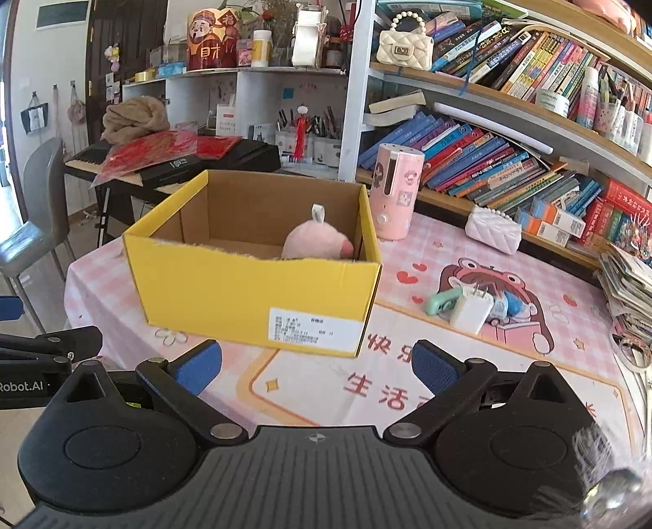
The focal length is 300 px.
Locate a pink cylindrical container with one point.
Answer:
[395, 191]

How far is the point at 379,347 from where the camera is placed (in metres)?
0.320

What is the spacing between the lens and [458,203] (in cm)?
65.7

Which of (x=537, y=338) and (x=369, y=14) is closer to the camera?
(x=537, y=338)

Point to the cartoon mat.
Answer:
(475, 361)

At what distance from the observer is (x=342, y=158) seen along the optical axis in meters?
0.699

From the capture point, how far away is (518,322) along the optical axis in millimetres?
372

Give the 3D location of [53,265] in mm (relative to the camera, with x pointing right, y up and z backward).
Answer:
(-1745, 33, -1470)

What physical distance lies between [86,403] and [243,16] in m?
1.161

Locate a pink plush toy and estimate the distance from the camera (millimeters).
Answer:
(316,244), 303 millimeters

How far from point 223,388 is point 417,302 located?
26.7 centimetres

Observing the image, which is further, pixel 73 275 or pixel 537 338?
pixel 73 275

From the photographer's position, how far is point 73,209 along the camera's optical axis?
1.947m

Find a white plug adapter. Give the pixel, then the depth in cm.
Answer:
(469, 311), 33.5 cm

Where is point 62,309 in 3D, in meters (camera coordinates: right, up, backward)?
(-1.365, -0.211, -1.210)

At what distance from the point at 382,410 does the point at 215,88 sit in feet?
4.365

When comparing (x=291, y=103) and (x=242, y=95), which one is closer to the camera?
(x=242, y=95)

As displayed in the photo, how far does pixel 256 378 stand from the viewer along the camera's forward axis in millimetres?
271

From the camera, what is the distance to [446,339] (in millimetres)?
335

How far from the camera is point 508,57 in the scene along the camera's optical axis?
1.505ft

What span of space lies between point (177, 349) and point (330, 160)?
2.455 ft
